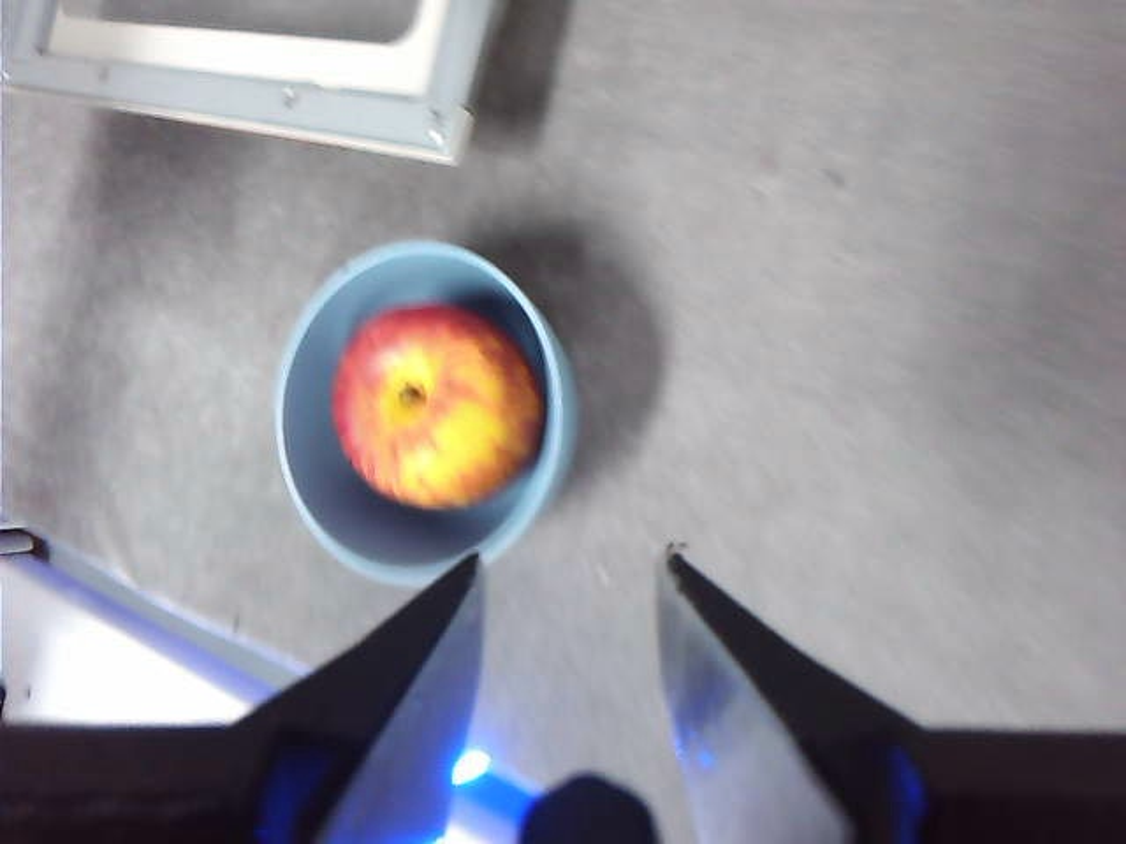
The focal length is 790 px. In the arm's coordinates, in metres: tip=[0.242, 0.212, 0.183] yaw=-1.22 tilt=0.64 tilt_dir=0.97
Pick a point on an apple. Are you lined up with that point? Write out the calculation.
Apple: pixel (435, 394)
Where the gripper would land if lowered vertically: (756, 550)
Gap right in the image ≈ -0.098 m
Gap up in the image ≈ 0.053 m
Image right, in the arm's axes = (cos(yaw), sin(yaw)) = (cos(-1.22), sin(-1.22)) = (0.344, -0.939)
Image up, in the arm's axes = (-sin(yaw), cos(yaw)) = (0.939, 0.344)
Move = gap right × image right + gap up × image up = -0.098 × (0.344, -0.939) + 0.053 × (0.939, 0.344) = (0.016, 0.110) m
New position = tip + move = (0.242, 0.212) + (0.016, 0.110) = (0.258, 0.322) m
Length of the move = √(0.016² + 0.110²) = 0.111 m
Lined up (within 0.02 m)? 0.111 ≥ 0.02, so no
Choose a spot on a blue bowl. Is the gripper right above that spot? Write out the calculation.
Blue bowl: pixel (393, 544)
Where the gripper would land if lowered vertically: (756, 550)
Gap right in the image ≈ -0.131 m
Gap up in the image ≈ 0.000 m
Image right, in the arm's axes = (cos(yaw), sin(yaw)) = (cos(-1.22), sin(-1.22)) = (0.344, -0.939)
Image up, in the arm's axes = (-sin(yaw), cos(yaw)) = (0.939, 0.344)
Move = gap right × image right + gap up × image up = -0.131 × (0.344, -0.939) + 0.000 × (0.939, 0.344) = (-0.045, 0.123) m
New position = tip + move = (0.242, 0.212) + (-0.045, 0.123) = (0.197, 0.335) m
Length of the move = √((-0.045)² + 0.123²) = 0.131 m
Lined up (within 0.02 m)? 0.131 ≥ 0.02, so no
